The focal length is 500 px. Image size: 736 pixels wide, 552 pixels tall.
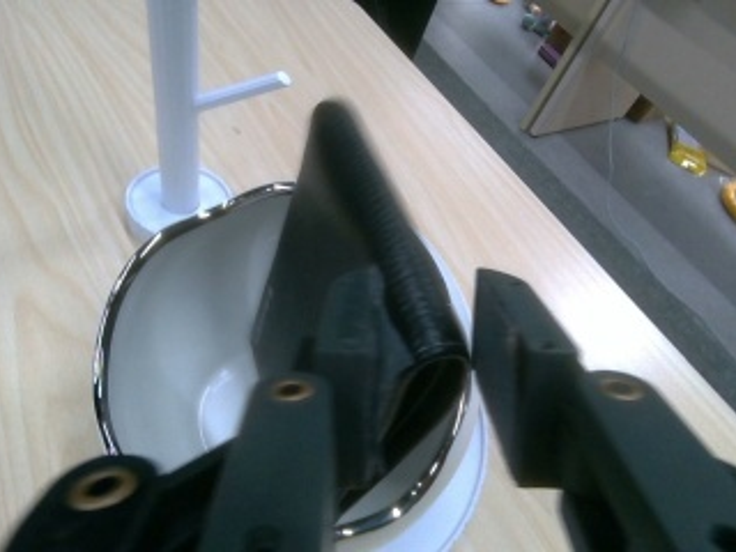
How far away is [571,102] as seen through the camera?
1.623 metres

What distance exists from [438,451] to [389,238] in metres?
0.074

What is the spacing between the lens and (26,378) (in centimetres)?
21.9

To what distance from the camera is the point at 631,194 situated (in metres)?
1.628

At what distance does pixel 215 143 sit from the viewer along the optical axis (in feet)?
1.106

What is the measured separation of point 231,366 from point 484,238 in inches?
7.99

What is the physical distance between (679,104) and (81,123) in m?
1.394

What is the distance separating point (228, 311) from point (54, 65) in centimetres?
25.2

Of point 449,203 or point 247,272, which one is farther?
point 449,203

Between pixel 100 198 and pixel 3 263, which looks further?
pixel 100 198

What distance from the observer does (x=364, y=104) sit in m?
0.412

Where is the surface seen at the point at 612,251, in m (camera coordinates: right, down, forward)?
(0.712, -0.070, 1.429)

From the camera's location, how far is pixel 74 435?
210 mm

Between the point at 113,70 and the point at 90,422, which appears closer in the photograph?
the point at 90,422

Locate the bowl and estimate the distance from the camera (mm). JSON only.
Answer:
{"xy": [171, 334], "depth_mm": 194}

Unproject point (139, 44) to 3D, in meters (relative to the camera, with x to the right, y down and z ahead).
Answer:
(-0.171, -0.174, 0.377)

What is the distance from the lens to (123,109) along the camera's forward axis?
33.3cm

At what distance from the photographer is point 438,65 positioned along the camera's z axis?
1777 millimetres
